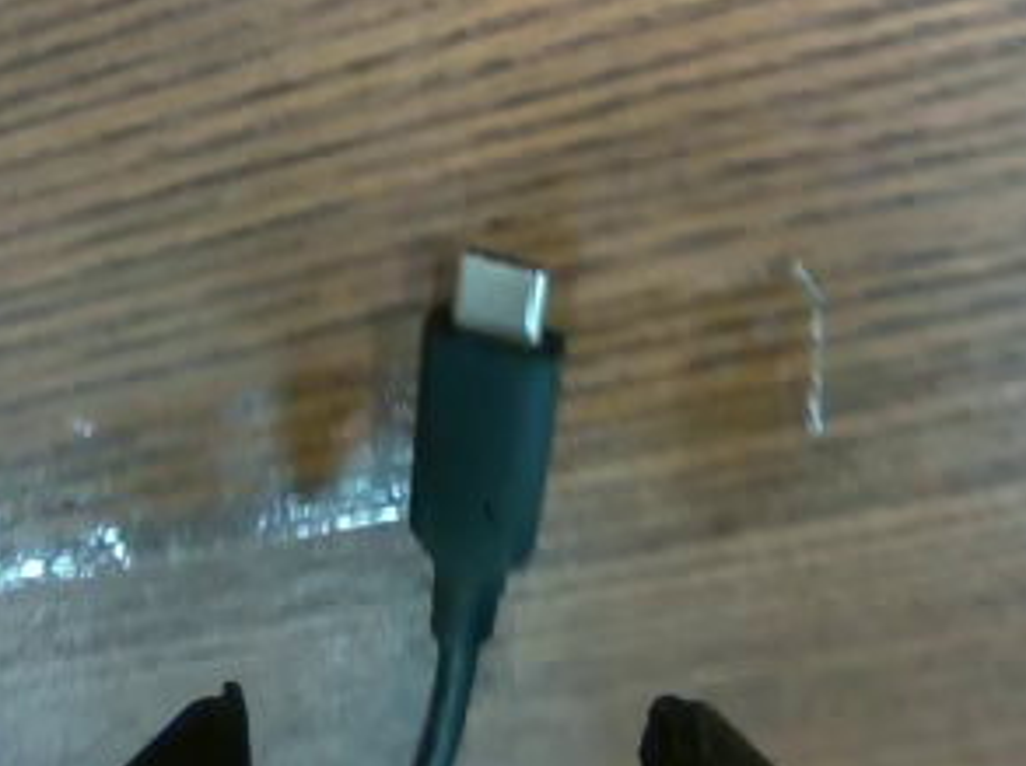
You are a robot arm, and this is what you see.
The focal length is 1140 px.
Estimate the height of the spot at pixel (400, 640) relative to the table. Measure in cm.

0.0 cm

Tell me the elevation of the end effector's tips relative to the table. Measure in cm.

2.3 cm

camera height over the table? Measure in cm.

9.5 cm

